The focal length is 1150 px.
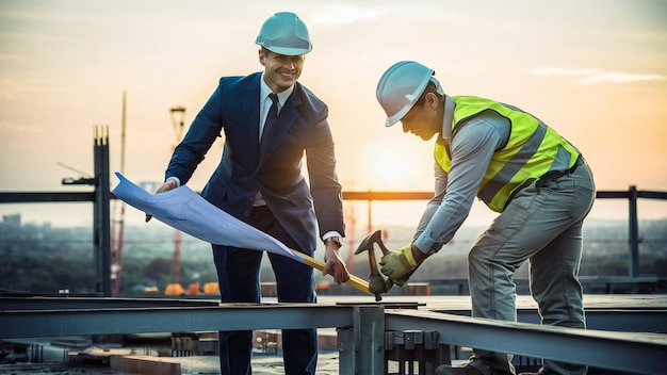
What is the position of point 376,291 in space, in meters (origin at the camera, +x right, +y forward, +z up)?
(0.20, 5.41, -0.49)

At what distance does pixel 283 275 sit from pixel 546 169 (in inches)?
62.1

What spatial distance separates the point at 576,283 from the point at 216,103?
200cm

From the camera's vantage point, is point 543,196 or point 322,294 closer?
point 543,196

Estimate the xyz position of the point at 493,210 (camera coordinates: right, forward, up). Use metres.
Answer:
(0.74, 5.31, -0.11)

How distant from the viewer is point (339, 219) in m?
5.95

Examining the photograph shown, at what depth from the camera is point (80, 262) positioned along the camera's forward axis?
7444 centimetres

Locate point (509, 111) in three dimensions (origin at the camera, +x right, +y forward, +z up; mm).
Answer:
(786, 5129, 340)

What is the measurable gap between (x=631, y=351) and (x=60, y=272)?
227 feet

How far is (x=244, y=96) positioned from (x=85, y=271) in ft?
224

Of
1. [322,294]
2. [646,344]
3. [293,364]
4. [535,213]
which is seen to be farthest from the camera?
[322,294]

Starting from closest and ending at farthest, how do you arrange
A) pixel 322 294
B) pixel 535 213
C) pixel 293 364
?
pixel 535 213, pixel 293 364, pixel 322 294

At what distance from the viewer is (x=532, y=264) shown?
213 inches

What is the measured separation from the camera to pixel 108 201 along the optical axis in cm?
1169

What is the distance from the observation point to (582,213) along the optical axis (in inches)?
204

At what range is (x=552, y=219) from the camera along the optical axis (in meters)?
5.07

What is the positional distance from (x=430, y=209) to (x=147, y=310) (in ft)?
4.69

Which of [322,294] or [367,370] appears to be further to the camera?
[322,294]

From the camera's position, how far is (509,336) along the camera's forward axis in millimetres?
4699

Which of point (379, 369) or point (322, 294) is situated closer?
point (379, 369)

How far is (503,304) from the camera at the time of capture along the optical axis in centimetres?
511

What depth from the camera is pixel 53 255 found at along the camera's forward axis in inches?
2977

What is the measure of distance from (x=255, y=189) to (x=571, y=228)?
1.58m
